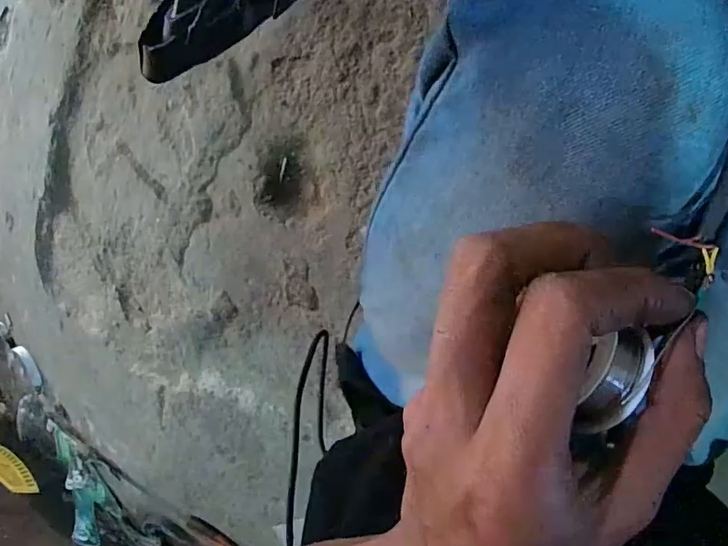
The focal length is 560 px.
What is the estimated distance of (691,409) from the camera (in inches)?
5.65

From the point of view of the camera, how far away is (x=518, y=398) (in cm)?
12.8

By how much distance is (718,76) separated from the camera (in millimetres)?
131

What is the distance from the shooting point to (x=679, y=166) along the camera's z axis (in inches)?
5.78

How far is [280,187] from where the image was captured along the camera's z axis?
72.0cm

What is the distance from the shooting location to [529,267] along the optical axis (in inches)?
5.49

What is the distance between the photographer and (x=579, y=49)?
0.140m

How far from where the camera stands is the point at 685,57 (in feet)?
0.427

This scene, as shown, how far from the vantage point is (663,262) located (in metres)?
0.160
